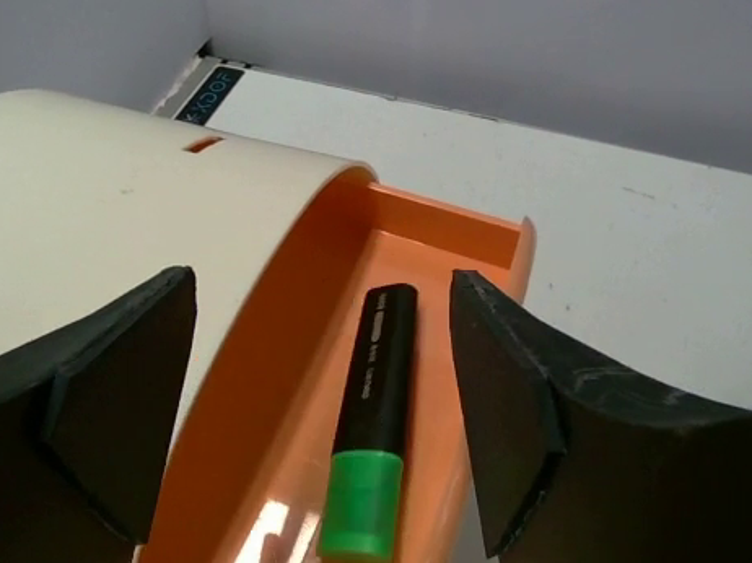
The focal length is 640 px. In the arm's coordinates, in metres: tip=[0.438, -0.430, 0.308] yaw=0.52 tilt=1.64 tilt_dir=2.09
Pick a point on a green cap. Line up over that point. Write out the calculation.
Green cap: pixel (362, 506)
Spot straight below the gripper: (337, 458)
Offset right in the image ≈ 0.008 m
Offset up in the image ≈ -0.017 m
Image right, in the arm's axes = (cos(yaw), sin(yaw)) = (cos(0.52), sin(0.52)) = (0.868, 0.497)
Image up, in the arm's axes = (-sin(yaw), cos(yaw)) = (-0.497, 0.868)
Move = offset right * image right + offset up * image up = 0.008 * (0.868, 0.497) + (-0.017) * (-0.497, 0.868) = (0.015, -0.011) m
Target = tip + move = (0.438, -0.430) + (0.015, -0.011) = (0.453, -0.441) m
Distance to move = sqrt(0.015^2 + (-0.011)^2) = 0.019 m
Lined up before moving (within 0.02 m)? 0.019 < 0.02, so yes
